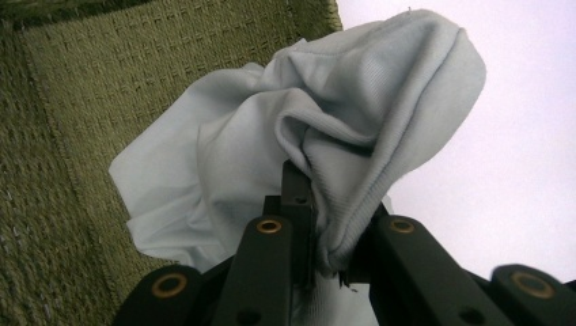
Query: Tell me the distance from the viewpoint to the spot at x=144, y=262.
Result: around 294 millimetres
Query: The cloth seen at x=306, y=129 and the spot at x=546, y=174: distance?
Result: around 369 millimetres
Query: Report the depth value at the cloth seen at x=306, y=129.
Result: around 104 millimetres
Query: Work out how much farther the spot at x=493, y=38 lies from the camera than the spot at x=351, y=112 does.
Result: around 218 millimetres
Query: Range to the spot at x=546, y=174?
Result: around 333 millimetres
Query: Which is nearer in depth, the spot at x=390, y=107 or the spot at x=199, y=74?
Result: the spot at x=390, y=107
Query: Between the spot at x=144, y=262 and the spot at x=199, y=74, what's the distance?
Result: around 195 millimetres
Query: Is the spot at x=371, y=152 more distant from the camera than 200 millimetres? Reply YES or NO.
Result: NO
